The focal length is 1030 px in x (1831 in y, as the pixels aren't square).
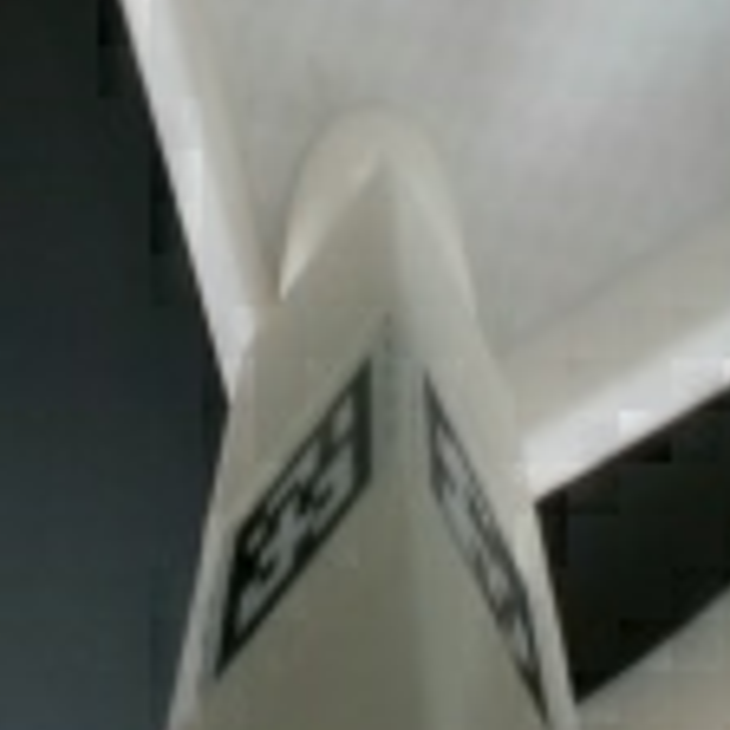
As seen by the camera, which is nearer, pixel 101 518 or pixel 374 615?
pixel 374 615

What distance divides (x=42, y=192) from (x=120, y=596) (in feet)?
0.167

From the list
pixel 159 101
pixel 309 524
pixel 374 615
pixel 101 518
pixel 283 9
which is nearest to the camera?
pixel 374 615

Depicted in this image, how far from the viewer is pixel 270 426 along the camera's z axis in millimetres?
131

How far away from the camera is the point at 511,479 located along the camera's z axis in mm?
141

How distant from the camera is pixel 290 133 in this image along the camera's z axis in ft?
0.633

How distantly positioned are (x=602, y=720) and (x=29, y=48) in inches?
5.40

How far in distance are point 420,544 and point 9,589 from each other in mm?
152

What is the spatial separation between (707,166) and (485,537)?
0.104m

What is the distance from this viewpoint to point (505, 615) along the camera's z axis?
4.08 inches

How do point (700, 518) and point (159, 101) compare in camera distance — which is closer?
point (159, 101)

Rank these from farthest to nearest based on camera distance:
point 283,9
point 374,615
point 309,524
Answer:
point 283,9 > point 309,524 > point 374,615

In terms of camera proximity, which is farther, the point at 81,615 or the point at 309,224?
the point at 81,615

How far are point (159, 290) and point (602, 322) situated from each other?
85mm

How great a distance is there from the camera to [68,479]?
20.9 cm

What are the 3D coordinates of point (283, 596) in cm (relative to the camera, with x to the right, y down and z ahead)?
(-0.8, 1.3, 9.9)

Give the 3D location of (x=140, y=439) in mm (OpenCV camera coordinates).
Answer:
(-46, 9, 208)

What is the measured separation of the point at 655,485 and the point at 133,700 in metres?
0.112

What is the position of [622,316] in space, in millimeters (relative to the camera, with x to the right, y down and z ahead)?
(46, -5, 189)

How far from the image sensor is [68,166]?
19.7 centimetres

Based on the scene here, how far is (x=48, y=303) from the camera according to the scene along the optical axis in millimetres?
202

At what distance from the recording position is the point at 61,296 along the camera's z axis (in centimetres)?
20.2

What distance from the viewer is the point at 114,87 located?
19.4 cm
